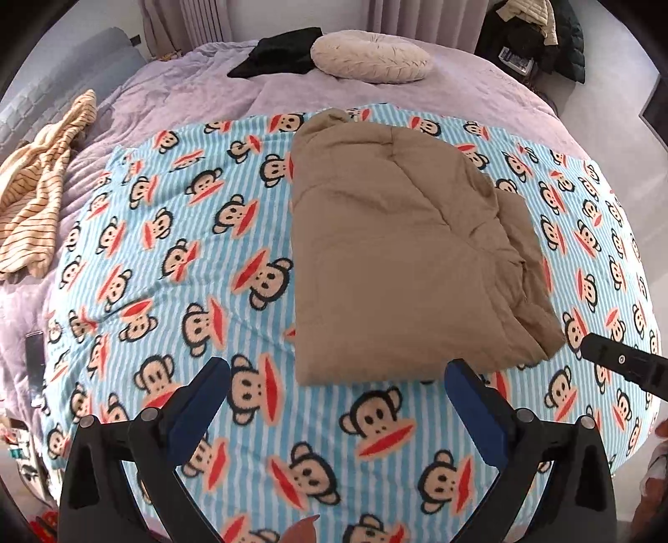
Operator: Depth of the point at column 291, row 415 from the viewer?
Robot: Around 26.6 cm
Operator: Where along the depth axis is the point at column 420, row 398, counting from the camera?
Robot: Around 26.9 cm
Operator: Find any blanket. Give the pixel, then the depth in centimetres.
Robot: column 267, row 418, 26.3 cm
Operator: distance camera the coat near column 397, row 259
Robot: Around 23.8 cm
